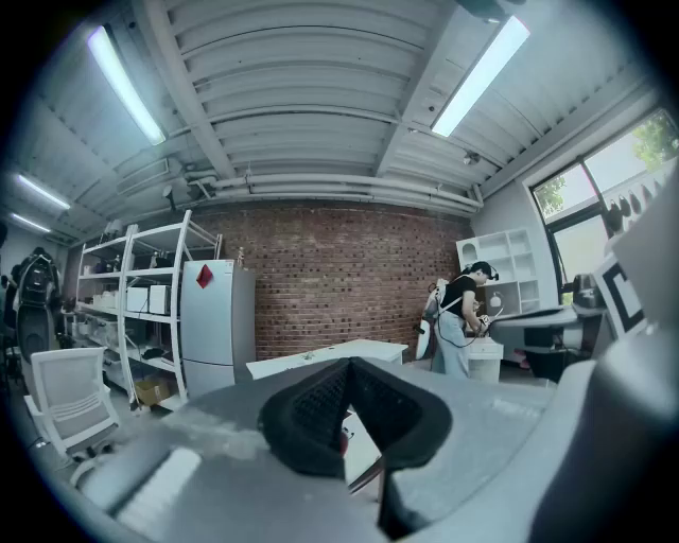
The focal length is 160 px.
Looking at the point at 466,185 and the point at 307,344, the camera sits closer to the point at 307,344.
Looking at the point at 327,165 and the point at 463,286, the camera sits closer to the point at 463,286.
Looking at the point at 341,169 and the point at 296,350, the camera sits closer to the point at 296,350.
